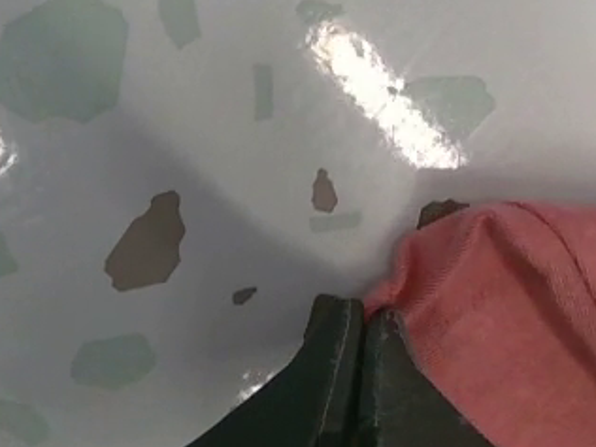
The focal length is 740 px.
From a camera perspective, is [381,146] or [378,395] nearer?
[378,395]

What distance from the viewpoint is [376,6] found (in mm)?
137

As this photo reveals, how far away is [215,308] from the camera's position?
5.82 inches

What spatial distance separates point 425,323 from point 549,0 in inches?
2.79

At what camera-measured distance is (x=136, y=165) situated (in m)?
0.138

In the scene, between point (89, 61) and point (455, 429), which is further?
point (89, 61)

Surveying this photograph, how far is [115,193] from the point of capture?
13.9 centimetres

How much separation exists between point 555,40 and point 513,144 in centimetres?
2.3

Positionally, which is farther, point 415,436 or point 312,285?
point 312,285

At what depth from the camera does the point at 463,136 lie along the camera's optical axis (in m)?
0.146

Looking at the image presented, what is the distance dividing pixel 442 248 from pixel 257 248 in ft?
0.122

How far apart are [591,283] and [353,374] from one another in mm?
64

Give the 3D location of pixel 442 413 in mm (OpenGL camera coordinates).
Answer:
(18, -23, -88)

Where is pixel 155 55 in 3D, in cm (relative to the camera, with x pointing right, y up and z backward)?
(-2.5, 3.0, -13.3)

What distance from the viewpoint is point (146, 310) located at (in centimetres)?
14.6

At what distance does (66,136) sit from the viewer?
0.443 ft

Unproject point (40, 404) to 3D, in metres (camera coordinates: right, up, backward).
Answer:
(-0.048, -0.034, -0.148)

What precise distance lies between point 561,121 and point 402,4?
0.042m

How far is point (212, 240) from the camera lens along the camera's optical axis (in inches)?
5.67

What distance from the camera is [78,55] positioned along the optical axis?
0.131 metres

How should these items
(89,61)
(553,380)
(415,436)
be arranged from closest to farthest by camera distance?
(415,436), (89,61), (553,380)

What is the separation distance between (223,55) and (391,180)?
0.040 metres

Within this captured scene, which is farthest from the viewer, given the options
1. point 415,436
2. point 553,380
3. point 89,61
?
point 553,380
